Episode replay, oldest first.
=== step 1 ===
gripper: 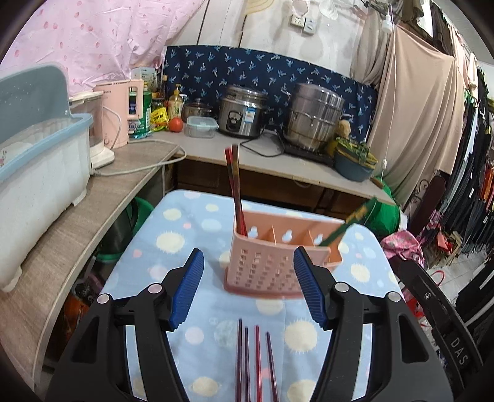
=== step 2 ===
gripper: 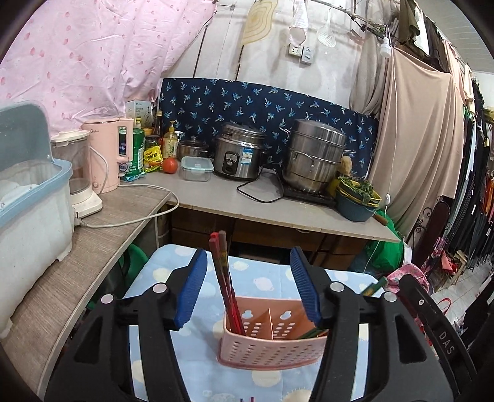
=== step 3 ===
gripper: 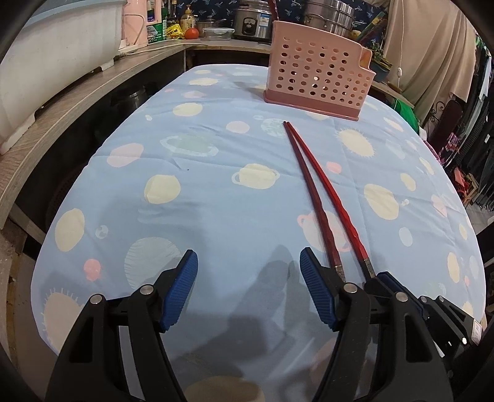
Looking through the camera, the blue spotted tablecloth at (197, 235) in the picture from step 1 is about 0.415 m away.
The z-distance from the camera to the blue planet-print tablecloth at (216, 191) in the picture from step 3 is 0.166 m.
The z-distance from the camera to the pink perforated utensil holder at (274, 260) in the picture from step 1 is 0.255 m.
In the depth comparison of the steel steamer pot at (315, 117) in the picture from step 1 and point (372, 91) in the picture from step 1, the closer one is the steel steamer pot at (315, 117) in the picture from step 1.
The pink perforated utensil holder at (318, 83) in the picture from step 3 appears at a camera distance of 0.250 m.
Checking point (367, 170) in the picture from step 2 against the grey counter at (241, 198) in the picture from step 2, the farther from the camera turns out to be point (367, 170) in the picture from step 2.
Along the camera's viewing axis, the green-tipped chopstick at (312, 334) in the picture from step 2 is 0.204 m out.
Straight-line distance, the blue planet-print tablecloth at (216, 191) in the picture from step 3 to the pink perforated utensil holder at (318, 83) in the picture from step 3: 0.246 m.
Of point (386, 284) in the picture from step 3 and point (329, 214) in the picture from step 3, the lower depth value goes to point (386, 284) in the picture from step 3.
